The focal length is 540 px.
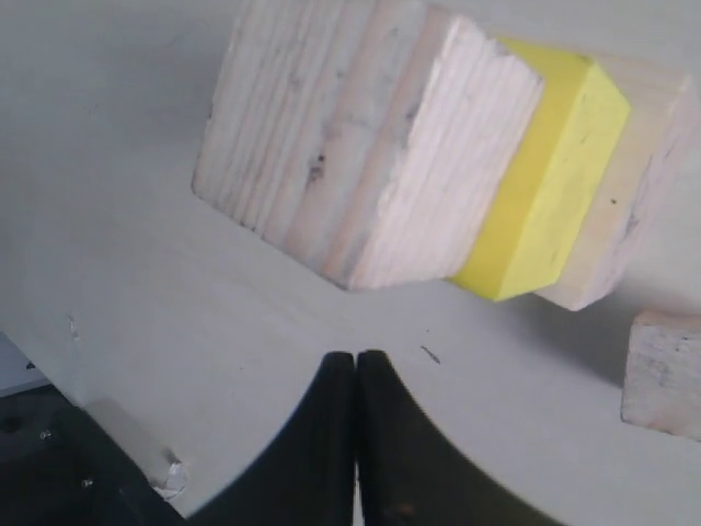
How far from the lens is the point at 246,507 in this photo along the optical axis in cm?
6.3

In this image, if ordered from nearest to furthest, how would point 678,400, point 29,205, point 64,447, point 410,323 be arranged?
point 678,400 → point 410,323 → point 64,447 → point 29,205

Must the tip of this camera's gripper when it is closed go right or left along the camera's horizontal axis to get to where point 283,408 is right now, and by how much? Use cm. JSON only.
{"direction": "left", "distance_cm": 4.5}

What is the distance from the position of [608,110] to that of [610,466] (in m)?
0.18

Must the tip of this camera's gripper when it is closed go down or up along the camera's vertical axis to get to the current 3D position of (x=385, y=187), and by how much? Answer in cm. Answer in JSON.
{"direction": "up", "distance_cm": 4.3}

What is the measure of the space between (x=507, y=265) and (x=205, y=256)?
1.018 ft

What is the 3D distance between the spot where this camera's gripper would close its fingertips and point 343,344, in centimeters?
21.5

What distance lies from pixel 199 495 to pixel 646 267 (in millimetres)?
352

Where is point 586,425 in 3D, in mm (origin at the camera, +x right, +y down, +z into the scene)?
(110, 85, 252)

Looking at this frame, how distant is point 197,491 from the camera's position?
416 mm

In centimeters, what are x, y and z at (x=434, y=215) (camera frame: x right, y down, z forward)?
(1.7, -0.5, 11.0)

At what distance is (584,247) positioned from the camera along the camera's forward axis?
0.18 m

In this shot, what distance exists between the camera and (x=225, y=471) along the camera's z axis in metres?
0.40

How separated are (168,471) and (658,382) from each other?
375mm

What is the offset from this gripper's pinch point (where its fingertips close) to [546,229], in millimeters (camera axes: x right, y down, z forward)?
(51, -37, 24)

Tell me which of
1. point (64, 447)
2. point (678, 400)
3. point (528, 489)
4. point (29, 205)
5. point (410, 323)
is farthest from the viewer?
point (29, 205)

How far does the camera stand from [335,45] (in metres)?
0.10

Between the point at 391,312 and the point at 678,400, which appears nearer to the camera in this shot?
the point at 678,400

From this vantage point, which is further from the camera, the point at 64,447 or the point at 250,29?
the point at 64,447

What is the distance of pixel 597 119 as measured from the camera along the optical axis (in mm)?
141

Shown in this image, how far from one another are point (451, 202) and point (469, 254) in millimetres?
25

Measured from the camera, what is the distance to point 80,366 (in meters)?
0.51

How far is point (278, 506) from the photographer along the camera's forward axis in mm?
63

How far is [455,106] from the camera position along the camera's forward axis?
0.320ft

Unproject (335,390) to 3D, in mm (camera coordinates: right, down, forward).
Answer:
(-2, 26, 96)

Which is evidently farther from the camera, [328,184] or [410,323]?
[410,323]

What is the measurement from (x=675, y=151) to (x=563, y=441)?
0.463ft
